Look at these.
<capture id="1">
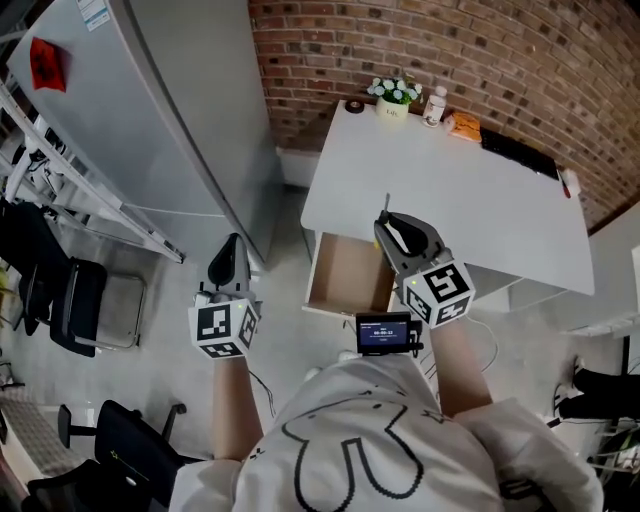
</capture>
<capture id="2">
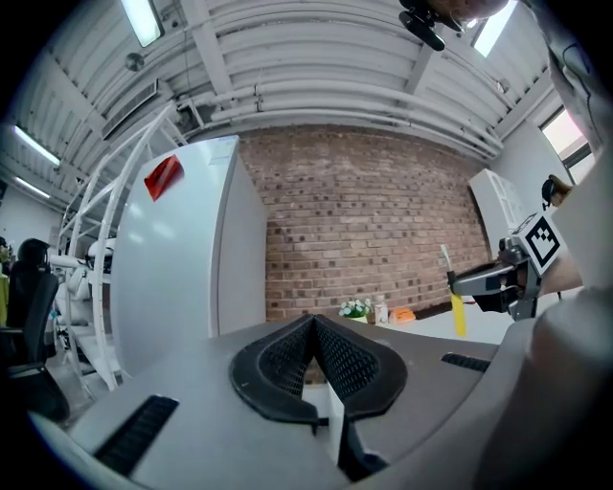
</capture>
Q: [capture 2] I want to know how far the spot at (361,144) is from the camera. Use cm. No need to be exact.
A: Approximately 118 cm.
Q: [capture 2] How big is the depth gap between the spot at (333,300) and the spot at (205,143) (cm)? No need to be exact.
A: Approximately 47 cm.
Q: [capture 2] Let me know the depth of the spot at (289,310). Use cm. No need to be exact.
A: Approximately 84 cm.
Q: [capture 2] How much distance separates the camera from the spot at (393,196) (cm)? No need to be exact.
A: Approximately 104 cm.
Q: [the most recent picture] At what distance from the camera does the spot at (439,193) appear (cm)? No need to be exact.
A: Approximately 106 cm.
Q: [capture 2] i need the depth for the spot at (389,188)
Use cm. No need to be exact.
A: Approximately 105 cm.
